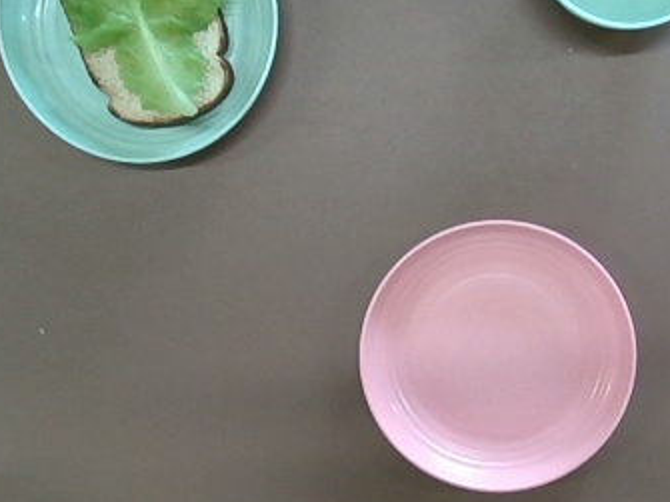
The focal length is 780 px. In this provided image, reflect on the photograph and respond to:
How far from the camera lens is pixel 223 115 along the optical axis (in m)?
0.576

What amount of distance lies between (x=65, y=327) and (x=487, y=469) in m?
0.334

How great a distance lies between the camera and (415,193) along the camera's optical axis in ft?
1.862

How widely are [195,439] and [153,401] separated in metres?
0.043

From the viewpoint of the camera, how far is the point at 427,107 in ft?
1.843

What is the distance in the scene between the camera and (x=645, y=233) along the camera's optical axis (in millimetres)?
539

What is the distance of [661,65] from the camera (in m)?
0.530

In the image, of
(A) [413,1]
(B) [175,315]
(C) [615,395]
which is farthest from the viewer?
(B) [175,315]

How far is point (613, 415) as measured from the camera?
0.524 meters

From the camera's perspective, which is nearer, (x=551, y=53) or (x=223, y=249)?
(x=551, y=53)

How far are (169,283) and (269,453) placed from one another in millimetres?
148

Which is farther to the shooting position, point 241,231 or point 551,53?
point 241,231

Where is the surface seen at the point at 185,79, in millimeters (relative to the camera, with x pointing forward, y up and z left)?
(560, 118, 101)

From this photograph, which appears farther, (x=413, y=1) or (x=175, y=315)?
(x=175, y=315)

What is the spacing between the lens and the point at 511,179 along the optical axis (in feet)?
1.819

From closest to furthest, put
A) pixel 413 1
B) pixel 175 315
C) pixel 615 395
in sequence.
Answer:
1. pixel 615 395
2. pixel 413 1
3. pixel 175 315

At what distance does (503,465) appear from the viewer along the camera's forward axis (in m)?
0.548

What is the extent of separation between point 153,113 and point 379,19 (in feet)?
0.563

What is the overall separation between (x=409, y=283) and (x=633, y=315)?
167 millimetres

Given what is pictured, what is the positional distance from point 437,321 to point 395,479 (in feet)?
0.413

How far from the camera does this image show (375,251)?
1.888 ft

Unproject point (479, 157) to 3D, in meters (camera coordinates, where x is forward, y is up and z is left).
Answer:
(0.557, 0.068, -0.105)

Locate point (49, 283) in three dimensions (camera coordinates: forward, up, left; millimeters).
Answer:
(620, -25, 211)
